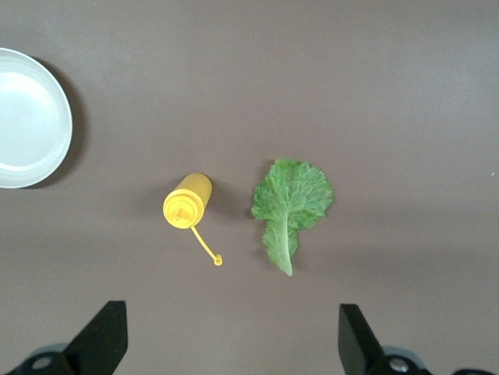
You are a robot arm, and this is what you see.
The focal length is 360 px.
In this image, is the green lettuce leaf less than 92 centimeters from the tips of the fingers?
Answer: Yes
wrist camera vertical offset from the tool axis to the yellow squeeze bottle
Answer: A correction of 0.3 centimeters up.
How far is it, along the gripper's heading, from the fingertips to the yellow squeeze bottle?
Answer: 25.0 centimeters forward.
To grab the yellow squeeze bottle, do I steer left or right?
Answer: Hmm, left.
